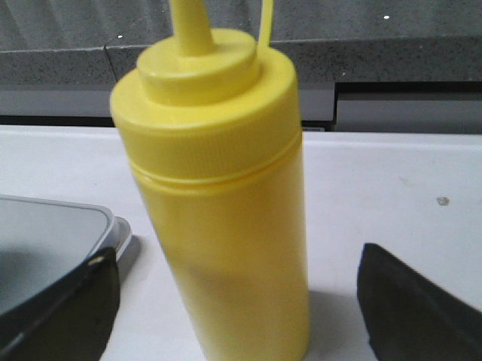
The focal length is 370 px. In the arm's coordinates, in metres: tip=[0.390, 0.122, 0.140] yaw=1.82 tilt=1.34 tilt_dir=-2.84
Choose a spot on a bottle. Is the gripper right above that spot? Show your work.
Bottle: at (227, 211)
Spot straight below the gripper: (246, 272)
Offset right in the image ≈ -0.001 m
Offset up in the image ≈ 0.005 m
Image right, in the arm's axes = (cos(yaw), sin(yaw)) = (cos(1.82), sin(1.82)) = (-0.247, 0.969)
Image up, in the arm's axes = (-sin(yaw), cos(yaw)) = (-0.969, -0.247)
Move = offset right × image right + offset up × image up = -0.001 × (-0.247, 0.969) + 0.005 × (-0.969, -0.247) = (-0.005, -0.002) m
Goal = tip + move = (0.390, 0.122) + (-0.005, -0.002) = (0.385, 0.120) m
Distance to move = √((-0.005)² + (-0.002)²) = 0.005 m
Lined up (within 0.02 m)? 0.005 < 0.02, so yes
